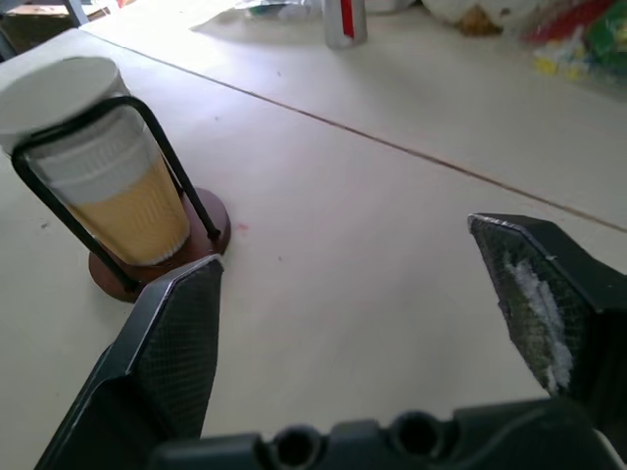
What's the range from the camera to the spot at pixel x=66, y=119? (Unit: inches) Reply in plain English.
The spot at pixel x=66, y=119 is at a depth of 6.9 inches.
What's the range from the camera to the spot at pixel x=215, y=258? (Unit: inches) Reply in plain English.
The spot at pixel x=215, y=258 is at a depth of 3.9 inches.
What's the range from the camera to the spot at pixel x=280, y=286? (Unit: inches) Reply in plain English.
The spot at pixel x=280, y=286 is at a depth of 9.6 inches.
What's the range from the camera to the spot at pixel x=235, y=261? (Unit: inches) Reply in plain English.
The spot at pixel x=235, y=261 is at a depth of 10.2 inches.
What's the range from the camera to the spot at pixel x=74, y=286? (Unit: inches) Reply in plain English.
The spot at pixel x=74, y=286 is at a depth of 10.0 inches.
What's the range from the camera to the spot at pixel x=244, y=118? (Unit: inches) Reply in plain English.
The spot at pixel x=244, y=118 is at a depth of 14.7 inches.
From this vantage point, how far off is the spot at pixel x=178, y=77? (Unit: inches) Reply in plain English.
The distance from the camera to the spot at pixel x=178, y=77 is 17.6 inches.
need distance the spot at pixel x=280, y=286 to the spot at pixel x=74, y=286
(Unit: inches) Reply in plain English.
Measured point to point, the spot at pixel x=280, y=286 and the spot at pixel x=74, y=286 are 5.4 inches apart.
